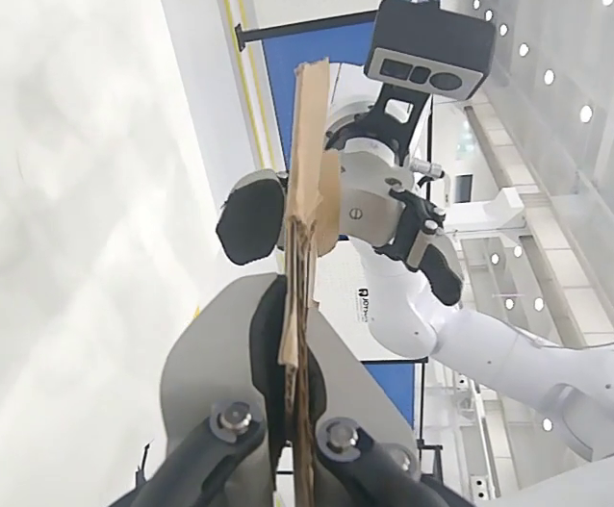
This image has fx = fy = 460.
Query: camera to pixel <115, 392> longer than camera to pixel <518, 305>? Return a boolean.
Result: False
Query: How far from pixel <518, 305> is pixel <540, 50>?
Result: 3.39 meters.
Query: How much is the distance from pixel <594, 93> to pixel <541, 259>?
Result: 1.98 meters.
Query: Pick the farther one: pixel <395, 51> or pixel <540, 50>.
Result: Pixel <540, 50>.
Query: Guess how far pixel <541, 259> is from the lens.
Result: 5.94 meters.
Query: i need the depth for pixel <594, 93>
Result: 5.51 meters.
